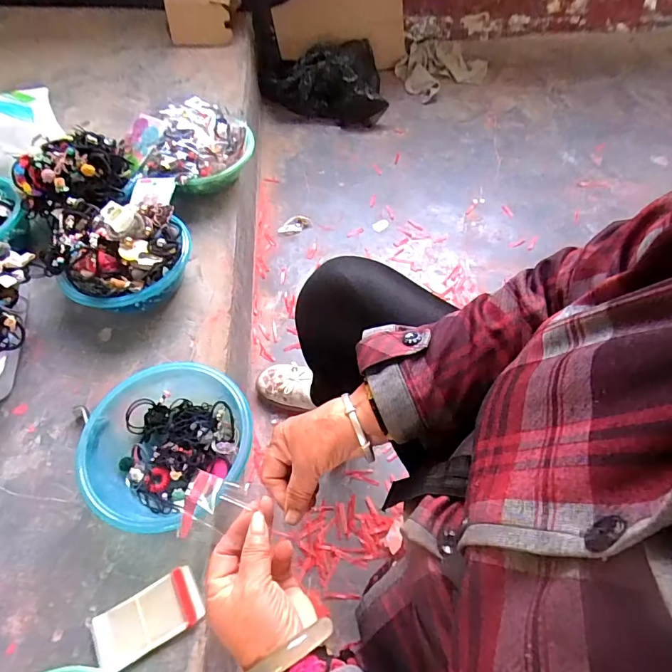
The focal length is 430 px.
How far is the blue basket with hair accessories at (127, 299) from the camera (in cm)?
76.2
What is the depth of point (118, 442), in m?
0.575
